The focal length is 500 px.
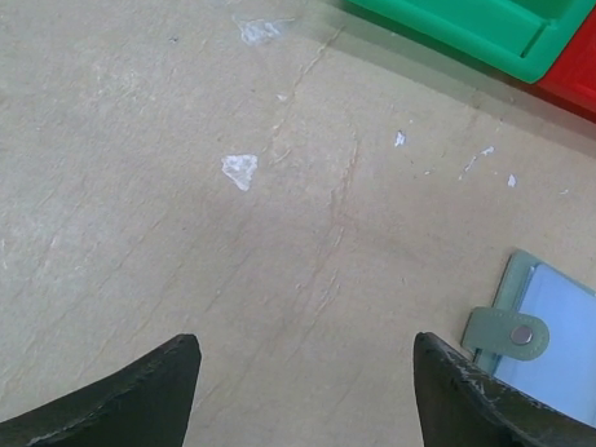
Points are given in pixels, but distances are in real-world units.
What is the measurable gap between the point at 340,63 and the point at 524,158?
0.117 metres

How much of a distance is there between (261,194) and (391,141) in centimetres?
7.4

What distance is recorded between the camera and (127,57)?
23.3 cm

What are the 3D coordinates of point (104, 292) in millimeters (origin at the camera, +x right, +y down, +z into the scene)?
(-81, 29, 214)

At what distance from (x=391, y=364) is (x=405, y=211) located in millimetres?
78

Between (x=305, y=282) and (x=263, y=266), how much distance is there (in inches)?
0.85

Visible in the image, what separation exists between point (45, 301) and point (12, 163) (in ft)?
0.190

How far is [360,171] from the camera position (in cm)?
25.3

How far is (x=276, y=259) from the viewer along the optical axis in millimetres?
235

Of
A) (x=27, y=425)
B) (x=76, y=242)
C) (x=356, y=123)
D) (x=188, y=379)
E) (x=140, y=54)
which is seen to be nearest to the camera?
(x=27, y=425)

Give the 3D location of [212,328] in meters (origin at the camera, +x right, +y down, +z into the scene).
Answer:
(-0.037, 0.047, 0.222)

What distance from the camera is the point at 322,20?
26.2cm

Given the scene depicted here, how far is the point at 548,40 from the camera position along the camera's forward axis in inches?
9.54

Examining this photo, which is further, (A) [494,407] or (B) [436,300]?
(B) [436,300]

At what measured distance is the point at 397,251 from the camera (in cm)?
25.1

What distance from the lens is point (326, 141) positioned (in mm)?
251

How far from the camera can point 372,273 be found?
246 mm

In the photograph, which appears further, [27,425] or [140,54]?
[140,54]

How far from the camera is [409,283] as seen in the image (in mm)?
250

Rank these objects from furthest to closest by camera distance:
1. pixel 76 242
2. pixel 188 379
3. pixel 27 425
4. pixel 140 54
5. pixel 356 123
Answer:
pixel 356 123 > pixel 140 54 > pixel 76 242 > pixel 188 379 > pixel 27 425

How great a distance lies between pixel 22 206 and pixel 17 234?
0.012m

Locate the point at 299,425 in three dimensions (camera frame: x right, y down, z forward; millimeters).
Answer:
(1, 93, 225)

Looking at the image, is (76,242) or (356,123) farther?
(356,123)
